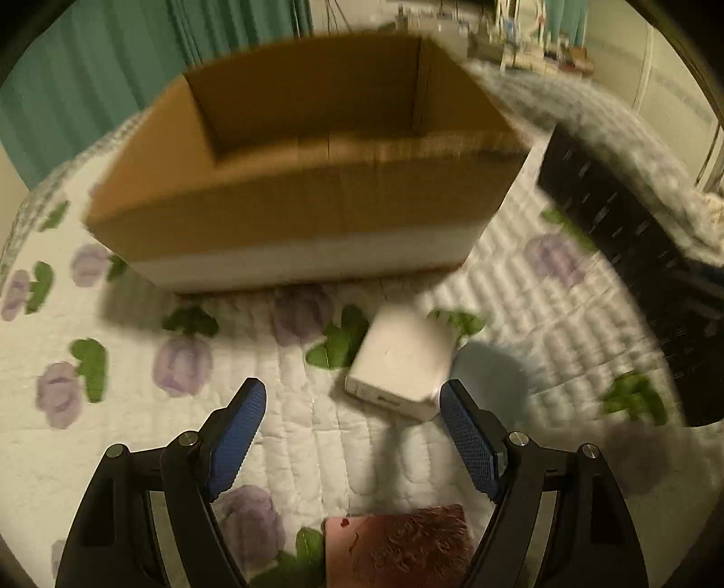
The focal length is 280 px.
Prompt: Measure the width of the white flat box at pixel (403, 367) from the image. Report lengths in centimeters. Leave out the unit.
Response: 4.8

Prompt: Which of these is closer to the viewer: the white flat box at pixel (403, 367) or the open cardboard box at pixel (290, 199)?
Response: open cardboard box

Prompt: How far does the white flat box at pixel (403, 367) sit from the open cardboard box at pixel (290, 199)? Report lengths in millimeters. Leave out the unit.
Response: 93

